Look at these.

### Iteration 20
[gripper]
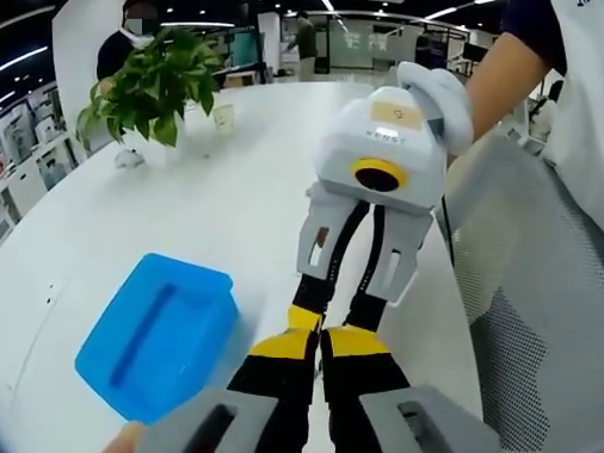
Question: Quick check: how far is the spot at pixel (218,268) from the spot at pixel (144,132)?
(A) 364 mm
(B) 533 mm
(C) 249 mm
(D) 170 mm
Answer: (A)


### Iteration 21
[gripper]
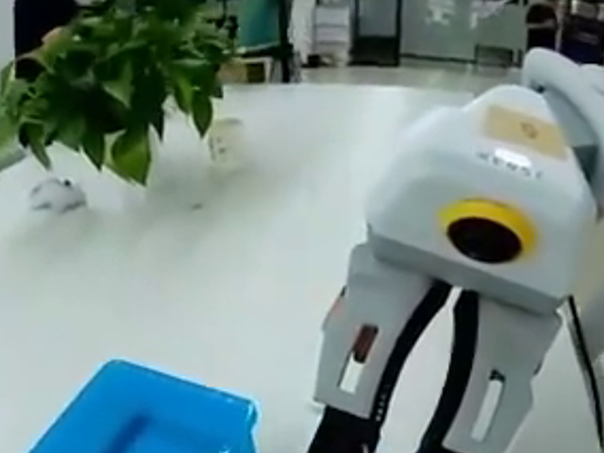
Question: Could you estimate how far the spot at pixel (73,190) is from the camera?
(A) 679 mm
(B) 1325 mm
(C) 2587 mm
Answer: (A)


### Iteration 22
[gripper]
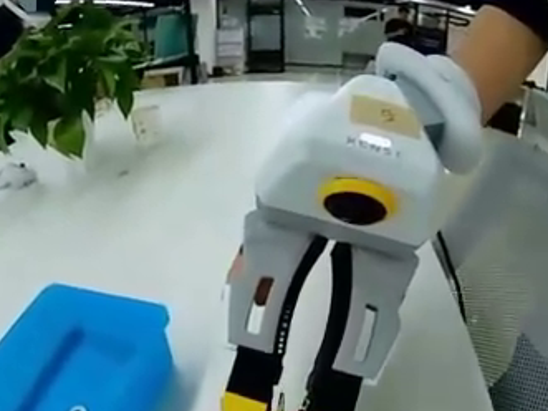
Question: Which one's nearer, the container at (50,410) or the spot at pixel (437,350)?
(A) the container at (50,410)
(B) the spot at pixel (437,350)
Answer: (A)

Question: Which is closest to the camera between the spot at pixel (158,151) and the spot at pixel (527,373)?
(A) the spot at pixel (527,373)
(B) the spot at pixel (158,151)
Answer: (A)

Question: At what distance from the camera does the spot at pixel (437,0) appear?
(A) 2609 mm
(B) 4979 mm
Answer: (B)


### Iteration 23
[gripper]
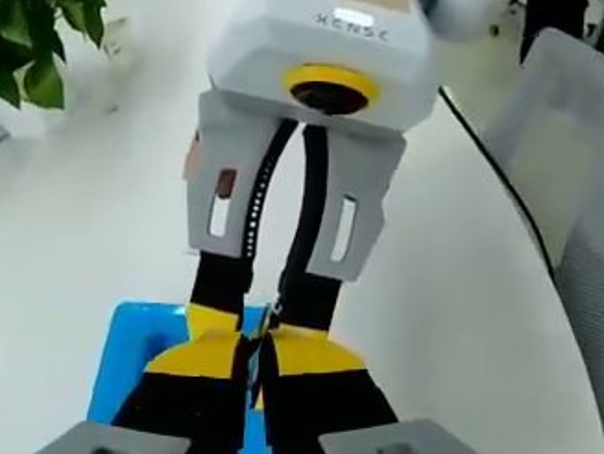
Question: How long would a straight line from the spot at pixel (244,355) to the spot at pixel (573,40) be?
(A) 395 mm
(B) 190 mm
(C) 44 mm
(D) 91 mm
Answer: (A)

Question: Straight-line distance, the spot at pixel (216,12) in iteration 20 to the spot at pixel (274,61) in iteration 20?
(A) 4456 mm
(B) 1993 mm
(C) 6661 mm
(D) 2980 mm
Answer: (B)

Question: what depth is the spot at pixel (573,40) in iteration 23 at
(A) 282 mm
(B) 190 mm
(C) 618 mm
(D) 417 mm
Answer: (A)

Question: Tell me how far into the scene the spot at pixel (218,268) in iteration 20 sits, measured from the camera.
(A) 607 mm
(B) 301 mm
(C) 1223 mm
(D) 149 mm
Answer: (B)

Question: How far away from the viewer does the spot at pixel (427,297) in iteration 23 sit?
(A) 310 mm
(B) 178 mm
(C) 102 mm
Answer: (A)

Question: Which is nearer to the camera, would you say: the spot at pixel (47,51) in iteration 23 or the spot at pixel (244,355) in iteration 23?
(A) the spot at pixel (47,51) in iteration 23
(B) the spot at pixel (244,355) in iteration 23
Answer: (B)

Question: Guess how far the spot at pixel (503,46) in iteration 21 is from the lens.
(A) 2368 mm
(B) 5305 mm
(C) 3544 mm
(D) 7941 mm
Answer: (B)

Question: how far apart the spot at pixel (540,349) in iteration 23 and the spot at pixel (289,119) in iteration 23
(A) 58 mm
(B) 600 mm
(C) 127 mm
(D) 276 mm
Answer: (D)

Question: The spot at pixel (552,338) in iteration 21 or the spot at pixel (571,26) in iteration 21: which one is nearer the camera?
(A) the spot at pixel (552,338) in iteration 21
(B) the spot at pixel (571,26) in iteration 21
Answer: (A)

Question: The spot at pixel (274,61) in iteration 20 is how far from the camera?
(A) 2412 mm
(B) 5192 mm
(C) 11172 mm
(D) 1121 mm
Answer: (B)

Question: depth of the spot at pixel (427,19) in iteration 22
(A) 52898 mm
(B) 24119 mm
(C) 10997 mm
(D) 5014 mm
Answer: (D)

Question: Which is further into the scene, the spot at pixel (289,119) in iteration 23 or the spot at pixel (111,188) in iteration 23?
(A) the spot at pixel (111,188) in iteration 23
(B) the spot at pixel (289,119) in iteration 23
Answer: (A)

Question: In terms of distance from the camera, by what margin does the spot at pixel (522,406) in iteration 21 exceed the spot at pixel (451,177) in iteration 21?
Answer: 23 mm

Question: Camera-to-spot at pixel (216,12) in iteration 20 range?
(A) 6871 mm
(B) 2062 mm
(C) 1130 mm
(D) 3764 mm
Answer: (D)

